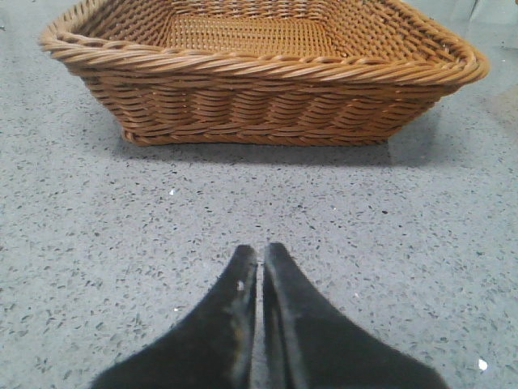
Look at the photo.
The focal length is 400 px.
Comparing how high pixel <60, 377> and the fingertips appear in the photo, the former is lower.
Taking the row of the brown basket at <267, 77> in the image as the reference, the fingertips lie below it.
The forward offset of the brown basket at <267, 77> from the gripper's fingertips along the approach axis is 10.3cm.
